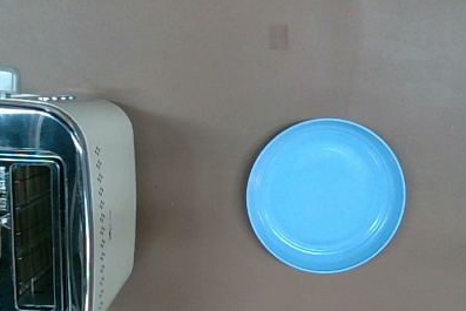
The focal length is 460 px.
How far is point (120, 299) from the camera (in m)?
0.614
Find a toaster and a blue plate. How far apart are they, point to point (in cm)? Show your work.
Toaster: at (56, 153), depth ~ 39.8 cm
Blue plate: at (325, 188), depth ~ 58.5 cm
Gap across the image ~ 27.0 cm
Depth gap = 58.5 - 39.8 = 18.7 cm
Distance = sqrt(gap across the image**2 + depth gap**2) = sqrt(27.0**2 + 18.7**2) = 32.8 cm
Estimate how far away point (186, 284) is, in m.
0.611
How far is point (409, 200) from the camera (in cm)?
59.2
